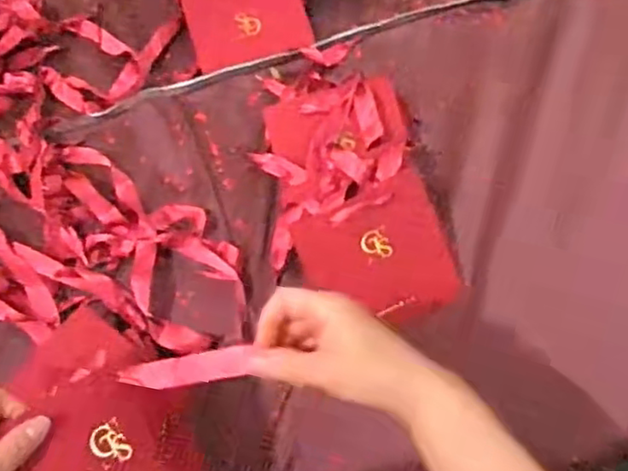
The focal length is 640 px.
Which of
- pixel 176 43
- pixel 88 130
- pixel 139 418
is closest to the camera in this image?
pixel 139 418

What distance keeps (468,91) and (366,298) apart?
301mm

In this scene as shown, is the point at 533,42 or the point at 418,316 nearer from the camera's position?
the point at 418,316

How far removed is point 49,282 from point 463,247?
1.400 ft

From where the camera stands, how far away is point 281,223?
644 millimetres

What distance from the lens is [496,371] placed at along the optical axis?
25.94 inches

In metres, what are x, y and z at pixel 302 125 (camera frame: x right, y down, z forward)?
(-0.015, -0.117, 0.697)

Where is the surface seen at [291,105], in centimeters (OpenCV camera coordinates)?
(-2.7, -14.2, 71.2)

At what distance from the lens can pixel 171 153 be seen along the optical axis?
2.319ft

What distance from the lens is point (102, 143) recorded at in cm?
70.2

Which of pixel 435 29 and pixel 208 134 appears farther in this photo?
pixel 435 29

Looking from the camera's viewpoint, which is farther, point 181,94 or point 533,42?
point 533,42

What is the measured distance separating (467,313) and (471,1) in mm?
421

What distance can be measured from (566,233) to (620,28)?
292mm

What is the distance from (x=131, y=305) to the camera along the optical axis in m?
0.624

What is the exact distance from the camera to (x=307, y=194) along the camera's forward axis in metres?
0.640

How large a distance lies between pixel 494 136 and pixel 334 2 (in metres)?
0.263

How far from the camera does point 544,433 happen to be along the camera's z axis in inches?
25.14

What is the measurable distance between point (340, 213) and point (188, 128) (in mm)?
220

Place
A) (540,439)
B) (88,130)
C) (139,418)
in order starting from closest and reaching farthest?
(139,418) → (540,439) → (88,130)

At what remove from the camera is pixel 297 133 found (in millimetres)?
696

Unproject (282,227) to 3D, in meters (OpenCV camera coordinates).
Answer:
(-0.033, -0.008, 0.643)

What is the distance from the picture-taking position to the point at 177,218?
0.662 meters
